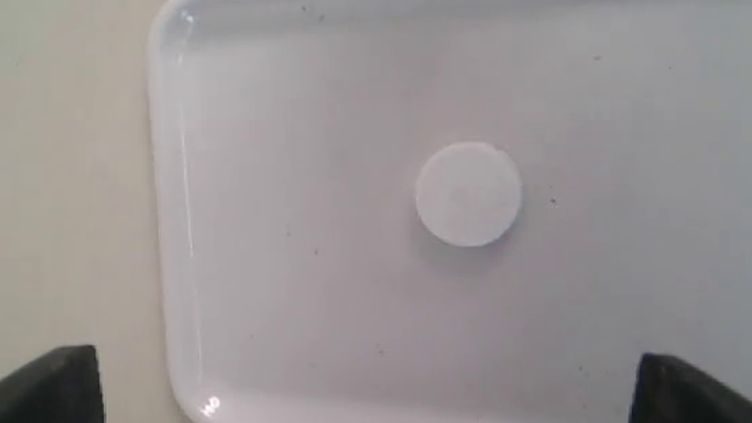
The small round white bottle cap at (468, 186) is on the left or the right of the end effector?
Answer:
Going by the photo, right.
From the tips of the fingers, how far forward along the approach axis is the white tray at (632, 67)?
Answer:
14.5 cm from the fingertips.
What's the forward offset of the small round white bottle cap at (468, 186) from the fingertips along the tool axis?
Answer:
Still 14.6 cm.
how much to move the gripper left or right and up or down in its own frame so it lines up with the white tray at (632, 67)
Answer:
Go 9.3 cm right and 3.8 cm up.
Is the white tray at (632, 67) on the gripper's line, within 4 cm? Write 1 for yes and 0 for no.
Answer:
0
